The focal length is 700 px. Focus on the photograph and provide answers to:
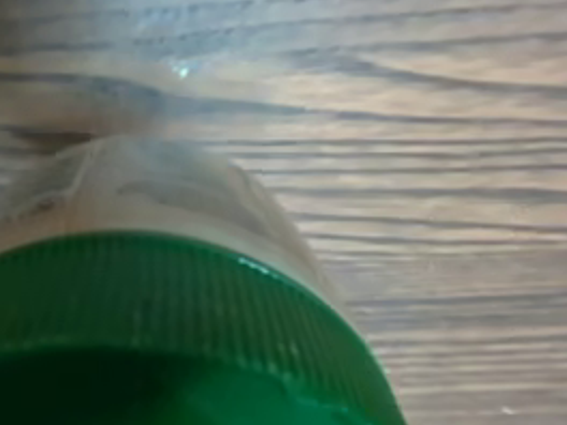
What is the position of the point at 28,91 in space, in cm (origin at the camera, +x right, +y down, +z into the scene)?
(-6.5, -3.1, 17.2)

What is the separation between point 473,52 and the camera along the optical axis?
0.677 ft

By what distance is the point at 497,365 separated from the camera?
0.809ft

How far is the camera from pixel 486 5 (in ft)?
0.665

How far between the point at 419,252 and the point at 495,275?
0.028 m

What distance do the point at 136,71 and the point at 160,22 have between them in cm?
1.4

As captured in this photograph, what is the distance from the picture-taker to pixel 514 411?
0.256 metres

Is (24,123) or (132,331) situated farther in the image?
(24,123)

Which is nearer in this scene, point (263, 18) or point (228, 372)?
point (228, 372)

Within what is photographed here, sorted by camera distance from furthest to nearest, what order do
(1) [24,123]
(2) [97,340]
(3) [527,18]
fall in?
(3) [527,18] → (1) [24,123] → (2) [97,340]

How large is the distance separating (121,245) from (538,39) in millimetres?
171

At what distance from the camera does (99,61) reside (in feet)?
0.575

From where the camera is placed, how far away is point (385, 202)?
214mm

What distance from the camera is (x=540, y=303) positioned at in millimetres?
243

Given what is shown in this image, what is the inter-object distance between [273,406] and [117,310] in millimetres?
16

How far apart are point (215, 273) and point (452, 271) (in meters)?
0.168

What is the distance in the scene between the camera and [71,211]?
82mm

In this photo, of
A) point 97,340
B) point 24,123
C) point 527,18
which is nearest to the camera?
point 97,340

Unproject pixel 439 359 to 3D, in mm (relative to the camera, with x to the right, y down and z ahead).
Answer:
(48, 48, 239)

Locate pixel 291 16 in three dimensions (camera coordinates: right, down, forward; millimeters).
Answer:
(1, -50, 187)

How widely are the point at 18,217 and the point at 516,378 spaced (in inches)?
8.10

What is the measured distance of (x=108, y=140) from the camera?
16.4 centimetres

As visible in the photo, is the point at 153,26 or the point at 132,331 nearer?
the point at 132,331
